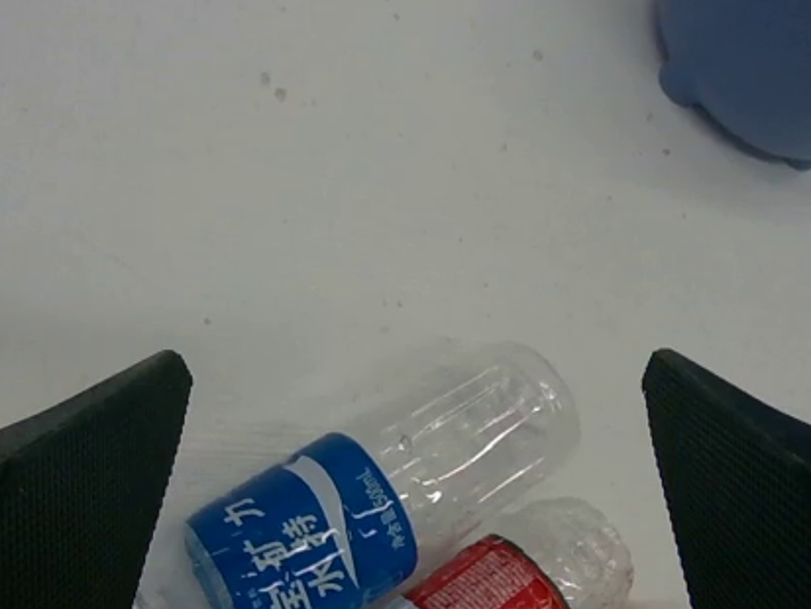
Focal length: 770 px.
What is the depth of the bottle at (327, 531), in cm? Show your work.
True size ~ 6.0 cm
Edges: (287, 462), (370, 602)
Apparent size = sqrt((370 - 287)**2 + (602 - 462)**2) = 163 px
Depth = focal length * true size / apparent size = 770 * 6.0 / 163 = 28.3 cm
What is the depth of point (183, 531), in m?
0.30
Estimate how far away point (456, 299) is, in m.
0.40
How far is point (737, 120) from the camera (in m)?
0.51
